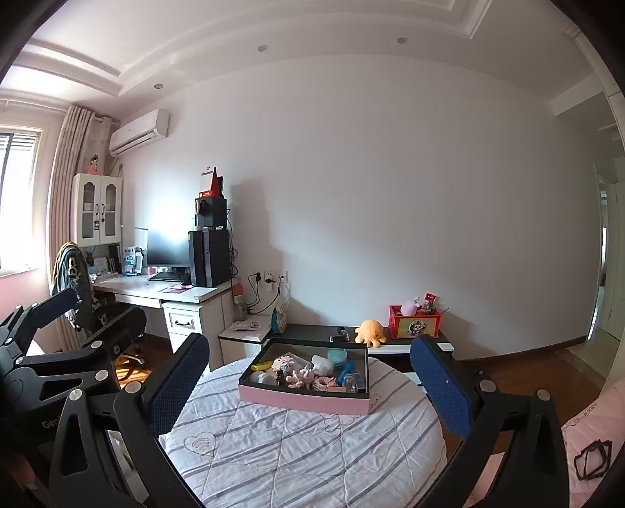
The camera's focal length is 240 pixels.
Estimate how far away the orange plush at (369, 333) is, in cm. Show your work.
Real size ≈ 15.9 cm
Edge pixels: (357, 333), (383, 333)
Size in the image = 383 - 357 = 26 px
Distance = focal length * real size / size in the image = 240 * 15.9 / 26 = 146.8 cm
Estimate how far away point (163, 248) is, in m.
1.692
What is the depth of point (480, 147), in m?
1.355
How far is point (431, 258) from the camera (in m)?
1.537
